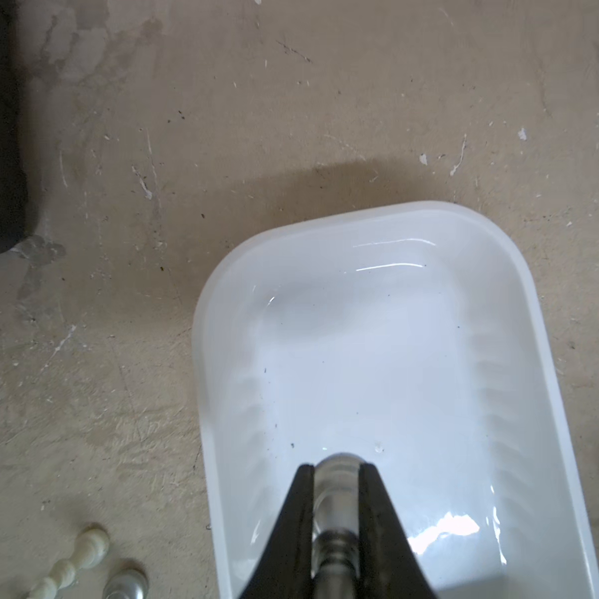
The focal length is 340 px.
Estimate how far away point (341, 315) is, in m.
0.219
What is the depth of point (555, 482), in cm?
15.7
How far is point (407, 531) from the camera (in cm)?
20.7
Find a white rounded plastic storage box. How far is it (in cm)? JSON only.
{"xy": [371, 346], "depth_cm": 21.7}
